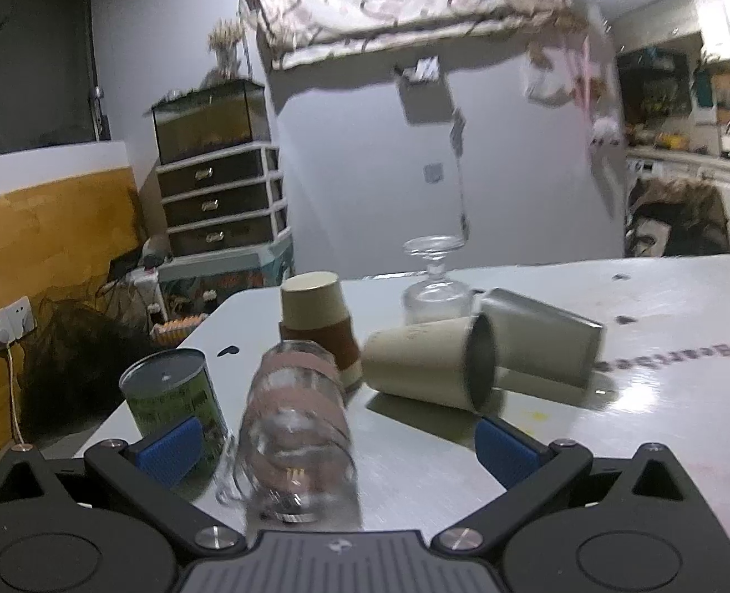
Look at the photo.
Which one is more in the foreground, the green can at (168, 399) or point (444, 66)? The nearer one is the green can at (168, 399).
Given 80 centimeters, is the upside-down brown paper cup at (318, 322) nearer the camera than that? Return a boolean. True
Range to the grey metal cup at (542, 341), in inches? Around 13.0 inches.
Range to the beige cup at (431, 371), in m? Approximately 0.306 meters.
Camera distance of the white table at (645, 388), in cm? About 30.9 centimeters from the camera.
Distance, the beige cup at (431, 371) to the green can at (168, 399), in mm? About 194 millimeters apart.
